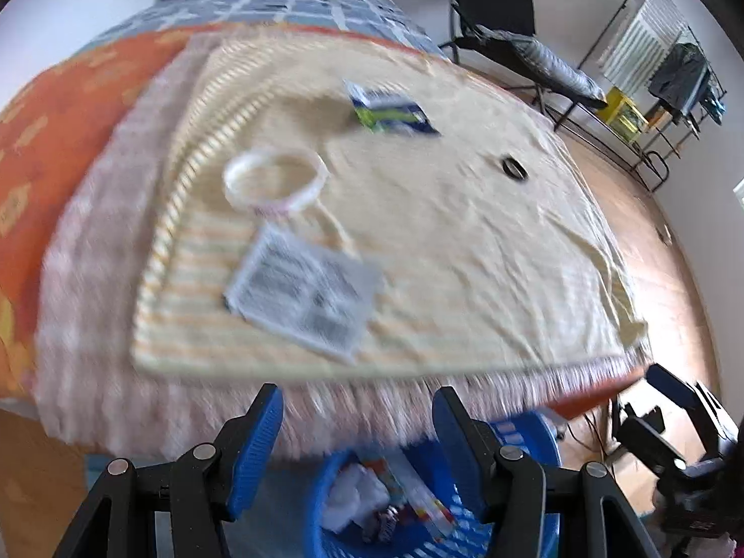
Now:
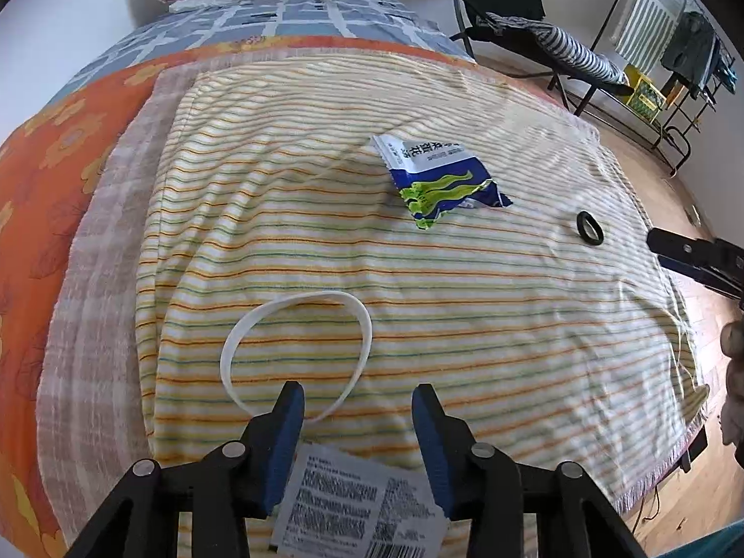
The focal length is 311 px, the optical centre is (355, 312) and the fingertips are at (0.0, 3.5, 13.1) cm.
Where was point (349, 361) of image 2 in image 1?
[306, 184]
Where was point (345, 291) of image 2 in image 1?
[310, 153]
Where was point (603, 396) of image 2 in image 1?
[518, 270]
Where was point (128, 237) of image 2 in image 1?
[164, 126]
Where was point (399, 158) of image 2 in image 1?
[359, 95]
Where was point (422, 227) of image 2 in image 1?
[369, 134]
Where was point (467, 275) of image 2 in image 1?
[400, 165]
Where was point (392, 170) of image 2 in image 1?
[354, 100]
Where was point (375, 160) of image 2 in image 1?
[345, 101]
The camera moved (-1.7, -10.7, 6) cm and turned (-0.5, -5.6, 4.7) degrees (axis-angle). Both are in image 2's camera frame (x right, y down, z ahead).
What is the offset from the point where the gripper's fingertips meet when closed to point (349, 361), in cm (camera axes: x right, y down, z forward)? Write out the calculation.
Match in image 1: (306, 184)
Lens distortion: small
Corrected for the turn = (306, 184) rotated by (0.5, 5.6, -4.7) degrees = (326, 186)
Disparity in y = 186 - 361 = -175 px
Pixels from centre = 186 - 312 = -126 px
Depth = (focal length × move down - pixels from centre × move ahead) / disparity = (311 × (-10.7) - (-126) × 6) / (-175) = (-3327.7 - (-756)) / (-175) = -2571.7 / (-175) = 14.7 cm
Right of the camera = (x - centre x) × depth / focal length = (349 - 355) × 14.7 / 311 = -0.3 cm
Down from the camera = (y - centre y) × depth / focal length = (361 - 312) × 14.7 / 311 = 2.3 cm
Offset = (right, down, depth) - fingertips = (-0.3, 2.3, 14.7) - (0.0, 3.5, 13.1) = (-0.3, -1.2, 1.6) cm
Between the fingers? no
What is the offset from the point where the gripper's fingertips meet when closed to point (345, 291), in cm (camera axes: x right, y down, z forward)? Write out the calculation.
Match in image 1: (310, 153)
Lens distortion: too large to triangulate
Depth by eye ≈ 15.7 cm
Right of the camera = (x - centre x) × depth / focal length = (345 - 355) × 15.7 / 311 = -0.5 cm
Down from the camera = (y - centre y) × depth / focal length = (291 - 312) × 15.7 / 311 = -1.1 cm
Offset = (right, down, depth) - fingertips = (-0.5, -1.1, 15.7) - (0.0, 3.5, 13.1) = (-0.5, -4.6, 2.6) cm
Between the fingers? no
